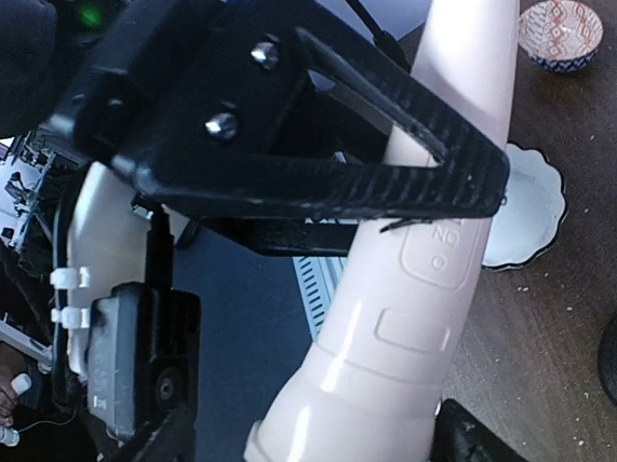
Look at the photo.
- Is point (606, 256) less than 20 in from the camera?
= yes
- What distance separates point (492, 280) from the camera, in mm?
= 347
